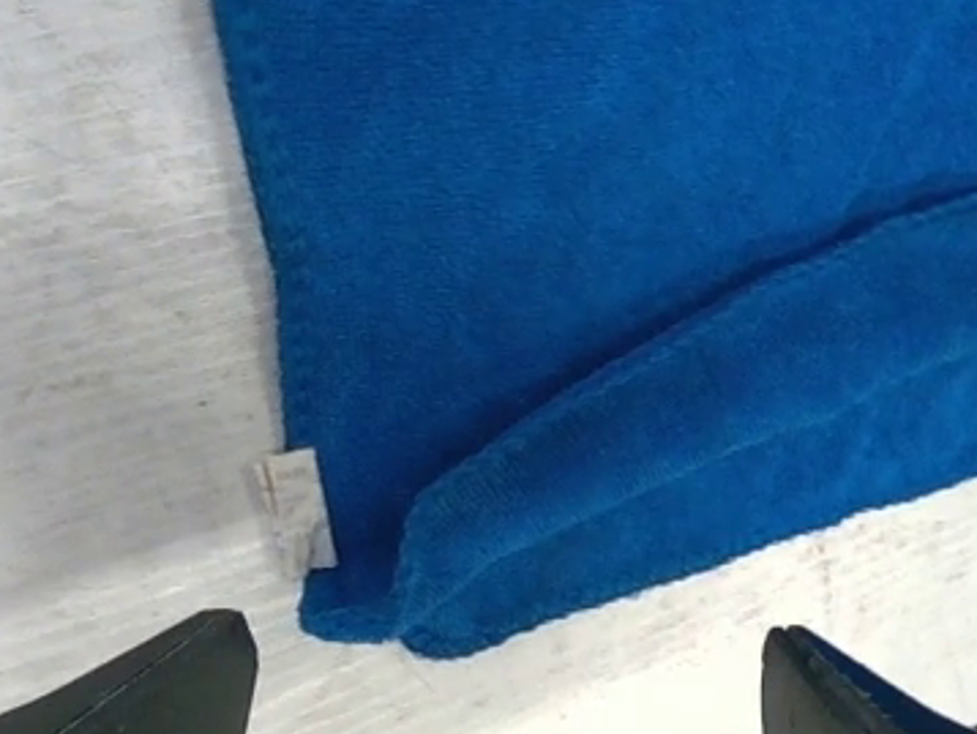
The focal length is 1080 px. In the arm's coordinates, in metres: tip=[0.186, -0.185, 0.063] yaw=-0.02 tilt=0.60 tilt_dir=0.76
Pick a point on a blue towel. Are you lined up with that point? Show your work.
Blue towel: pixel (721, 203)
Spot straight below the gripper: (410, 530)
Error right in the picture: about 0.064 m
Error up in the picture: about 0.047 m
Picture right, in the arm's axes = (cos(yaw), sin(yaw)) = (cos(-0.02), sin(-0.02)) = (1.000, -0.020)
Picture up, in the arm's axes = (-sin(yaw), cos(yaw)) = (0.020, 1.000)
Move = error right * picture right + error up * picture up = 0.064 * (1.000, -0.020) + 0.047 * (0.020, 1.000) = (0.065, 0.046) m
Goal = tip + move = (0.186, -0.185) + (0.065, 0.046) = (0.251, -0.139) m
Length of the move = sqrt(0.065^2 + 0.046^2) = 0.080 m
Lined up (within 0.02 m)? 0.080 >= 0.02, so no
